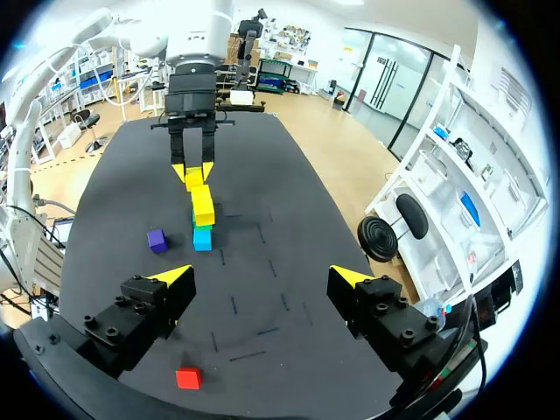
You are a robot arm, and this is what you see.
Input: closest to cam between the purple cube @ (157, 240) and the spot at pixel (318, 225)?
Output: Pretty sure it's the purple cube @ (157, 240).
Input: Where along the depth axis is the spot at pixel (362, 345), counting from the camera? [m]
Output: About 0.235 metres.
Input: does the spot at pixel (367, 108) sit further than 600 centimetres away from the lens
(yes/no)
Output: no
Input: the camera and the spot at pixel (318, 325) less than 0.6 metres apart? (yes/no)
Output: yes
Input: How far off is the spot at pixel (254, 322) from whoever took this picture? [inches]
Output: It's about 9.8 inches away.
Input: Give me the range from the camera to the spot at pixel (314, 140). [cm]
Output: Around 229.6 centimetres.
